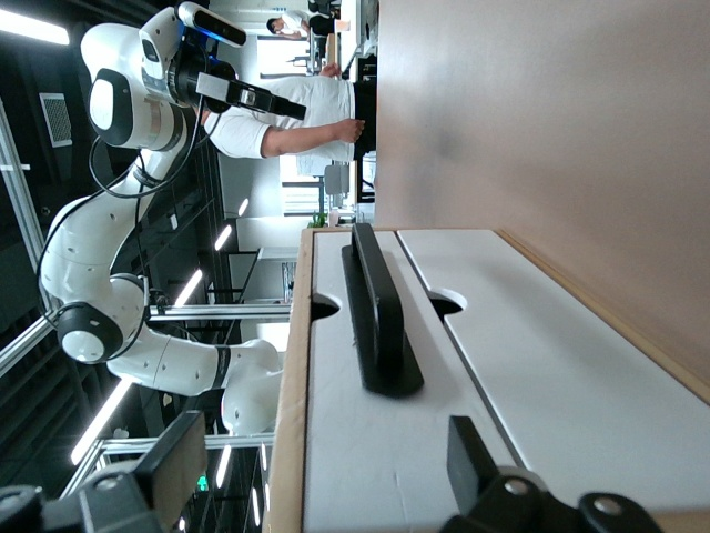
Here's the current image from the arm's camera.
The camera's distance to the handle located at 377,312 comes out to 21cm.
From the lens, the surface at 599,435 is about 17cm away.
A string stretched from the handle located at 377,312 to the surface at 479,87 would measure 39cm.
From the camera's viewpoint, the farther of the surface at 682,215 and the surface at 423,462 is the surface at 682,215.
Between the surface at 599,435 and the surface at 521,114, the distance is 31cm.
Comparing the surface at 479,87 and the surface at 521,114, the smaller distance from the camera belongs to the surface at 521,114.
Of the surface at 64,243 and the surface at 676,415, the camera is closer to the surface at 676,415.
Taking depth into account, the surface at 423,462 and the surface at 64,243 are 70cm apart.
